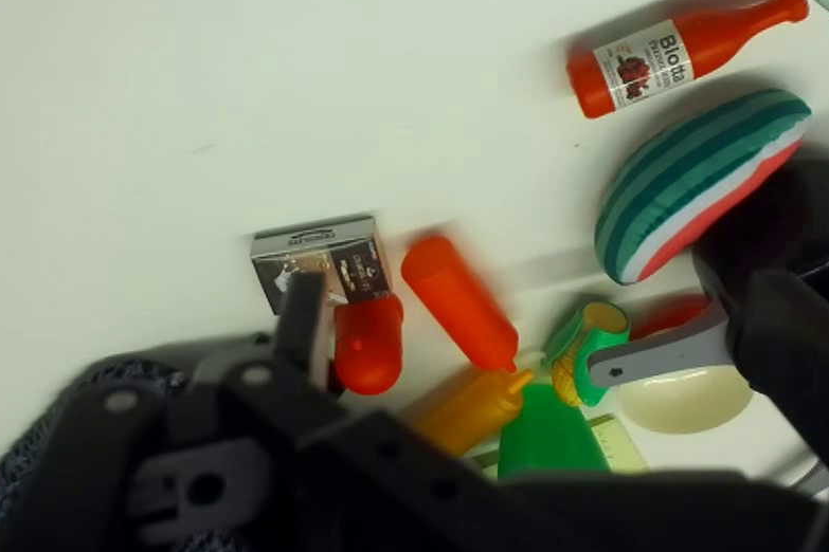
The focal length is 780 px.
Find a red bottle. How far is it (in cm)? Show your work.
Position in the image: (668, 54)
Opposite edges: (679, 16), (701, 76)
Size in the image = √((701 - 679)² + (76 - 16)²) = 64 px
Physical size ≈ 3.0 cm
Depth = focal length × physical size / size in the image = 780 × 3.0 / 64 = 36.6 cm
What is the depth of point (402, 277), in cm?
45.2
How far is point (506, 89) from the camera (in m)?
0.407
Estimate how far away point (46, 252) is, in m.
0.483
